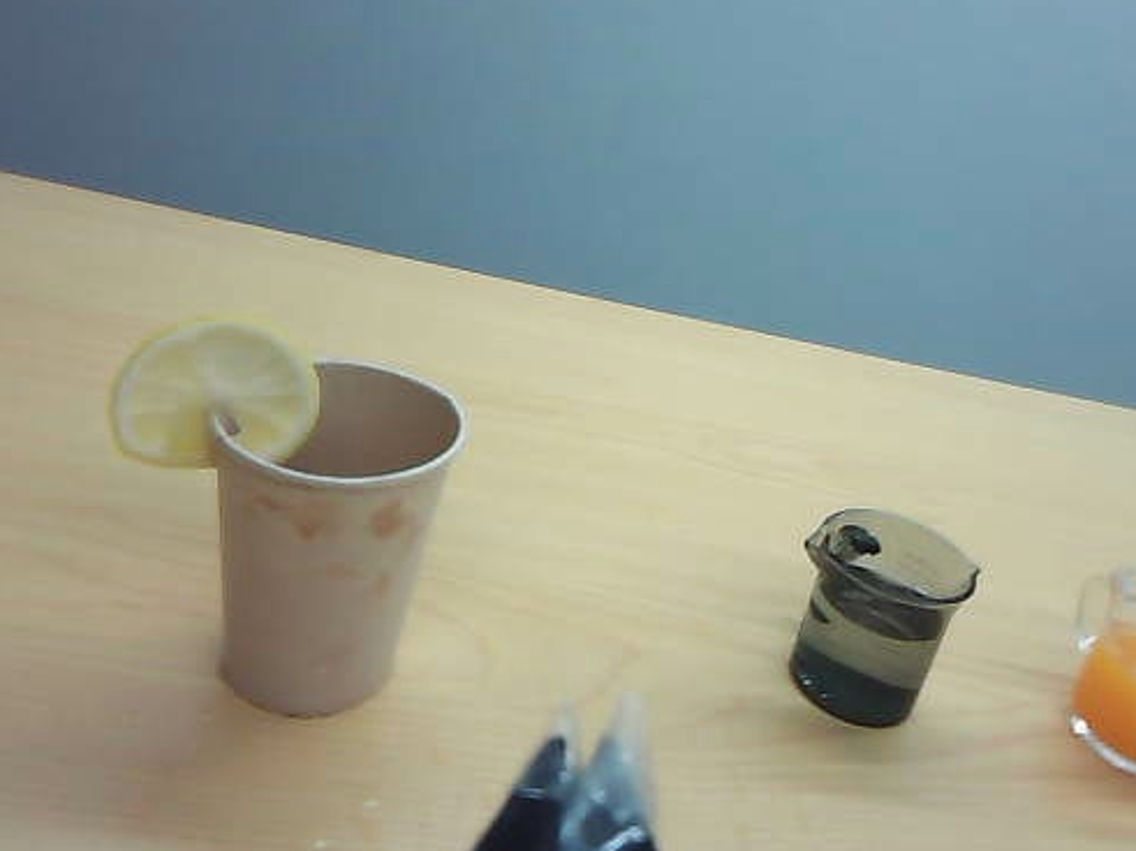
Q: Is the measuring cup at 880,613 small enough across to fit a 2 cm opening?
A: Nope
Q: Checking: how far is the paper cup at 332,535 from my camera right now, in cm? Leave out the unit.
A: 29.7
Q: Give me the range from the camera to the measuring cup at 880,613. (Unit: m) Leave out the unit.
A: 0.370
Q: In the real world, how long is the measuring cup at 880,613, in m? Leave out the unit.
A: 0.080
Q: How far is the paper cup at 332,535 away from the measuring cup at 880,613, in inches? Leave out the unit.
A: 7.4
